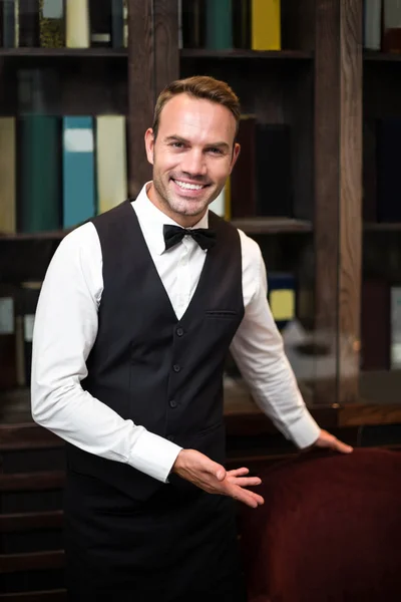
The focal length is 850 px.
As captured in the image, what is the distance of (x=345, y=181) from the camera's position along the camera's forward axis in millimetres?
2479

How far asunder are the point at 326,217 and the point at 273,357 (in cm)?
59

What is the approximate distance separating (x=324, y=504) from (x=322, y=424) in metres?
0.77

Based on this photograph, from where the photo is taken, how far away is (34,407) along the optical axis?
5.90 feet

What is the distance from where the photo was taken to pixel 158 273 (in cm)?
190

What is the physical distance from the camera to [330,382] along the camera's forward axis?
8.39 feet

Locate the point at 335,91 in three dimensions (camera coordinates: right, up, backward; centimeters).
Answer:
(39, 61, -245)

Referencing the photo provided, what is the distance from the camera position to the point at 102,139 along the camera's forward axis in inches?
95.8

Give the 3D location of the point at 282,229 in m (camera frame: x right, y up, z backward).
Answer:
(0.24, 0.21, -2.53)

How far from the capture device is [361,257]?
8.26 ft

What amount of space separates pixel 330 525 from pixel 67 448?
0.65 metres

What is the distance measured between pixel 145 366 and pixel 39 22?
1.08m

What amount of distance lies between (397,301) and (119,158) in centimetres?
98

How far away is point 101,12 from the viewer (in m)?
2.37

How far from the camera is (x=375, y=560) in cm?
170

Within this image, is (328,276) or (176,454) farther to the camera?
(328,276)

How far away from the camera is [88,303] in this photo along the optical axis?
1.82 metres

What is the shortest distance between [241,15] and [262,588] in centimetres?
160

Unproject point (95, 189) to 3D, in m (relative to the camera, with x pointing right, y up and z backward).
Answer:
(-0.30, 0.32, -2.46)

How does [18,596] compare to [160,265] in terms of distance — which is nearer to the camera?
[160,265]

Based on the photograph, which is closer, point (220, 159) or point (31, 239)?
point (220, 159)
